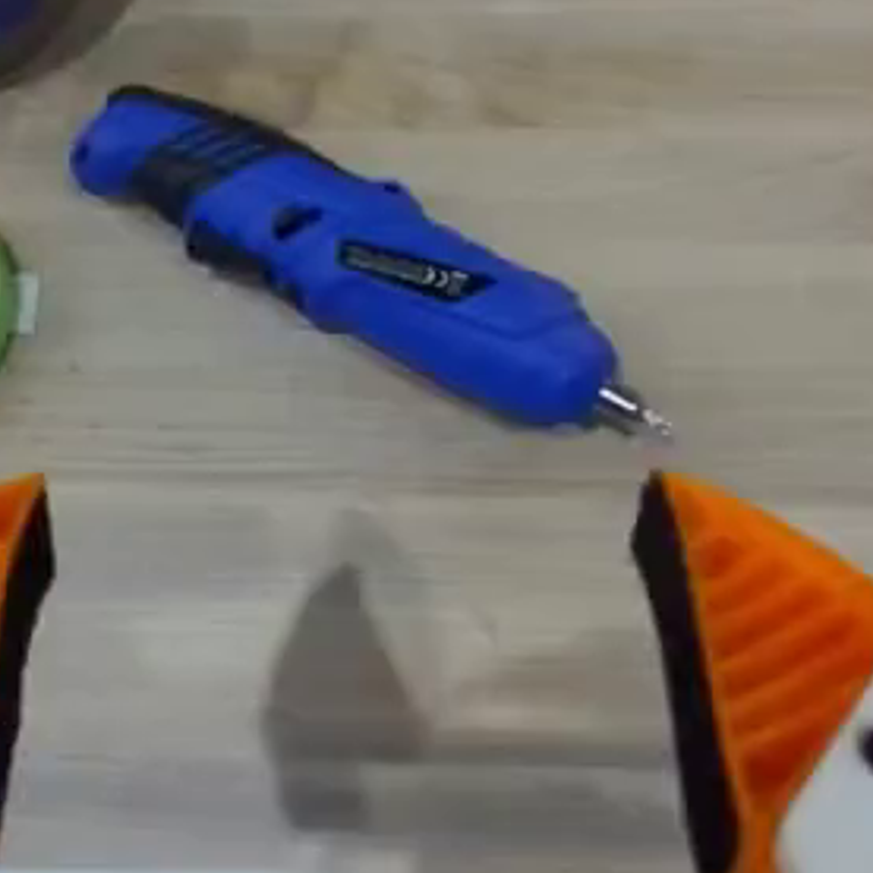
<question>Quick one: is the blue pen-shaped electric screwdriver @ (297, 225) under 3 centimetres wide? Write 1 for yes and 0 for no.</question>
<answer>0</answer>
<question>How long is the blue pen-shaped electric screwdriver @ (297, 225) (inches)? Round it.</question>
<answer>approx. 8 inches</answer>
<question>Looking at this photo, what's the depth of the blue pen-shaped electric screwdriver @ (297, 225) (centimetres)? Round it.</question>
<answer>approx. 39 centimetres</answer>
